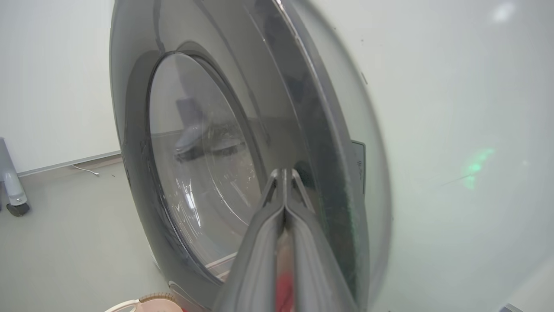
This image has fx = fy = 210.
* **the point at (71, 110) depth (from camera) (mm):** 854
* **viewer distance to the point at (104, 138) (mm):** 969
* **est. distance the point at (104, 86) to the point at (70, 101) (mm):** 140
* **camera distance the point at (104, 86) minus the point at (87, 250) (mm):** 267
